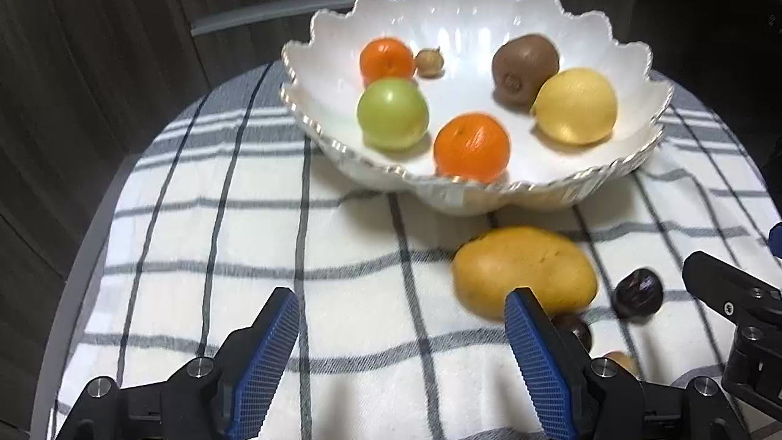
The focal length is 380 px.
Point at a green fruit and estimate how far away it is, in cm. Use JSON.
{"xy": [394, 116], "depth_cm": 23.3}
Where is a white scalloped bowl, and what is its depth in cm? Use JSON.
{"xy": [468, 22], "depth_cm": 34.1}
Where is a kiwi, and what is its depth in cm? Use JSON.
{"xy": [526, 61], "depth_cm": 25.4}
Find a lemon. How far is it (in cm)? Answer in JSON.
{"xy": [574, 108], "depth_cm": 22.7}
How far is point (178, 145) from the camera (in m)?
0.295
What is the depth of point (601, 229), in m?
0.219
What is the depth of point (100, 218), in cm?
79.5
